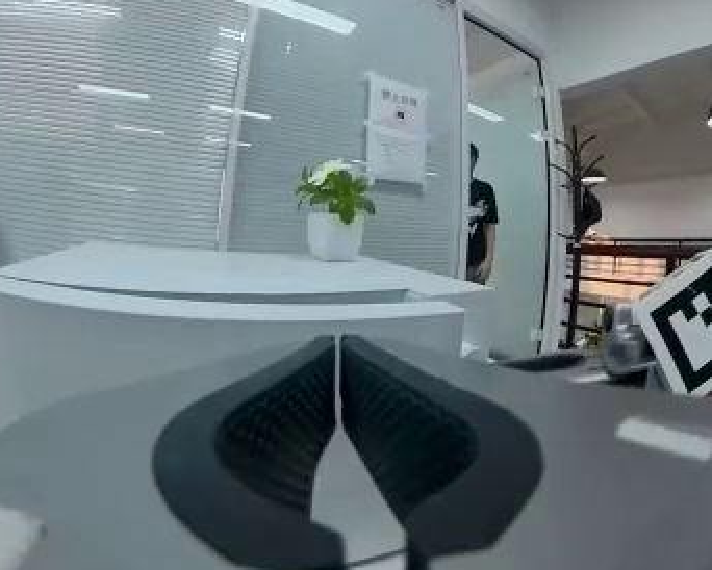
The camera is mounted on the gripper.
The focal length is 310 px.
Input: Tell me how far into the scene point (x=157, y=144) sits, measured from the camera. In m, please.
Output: Roughly 0.84 meters
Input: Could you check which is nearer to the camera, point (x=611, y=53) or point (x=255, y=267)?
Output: Point (x=255, y=267)
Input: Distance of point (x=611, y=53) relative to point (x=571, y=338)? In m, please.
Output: Roughly 2.05 meters
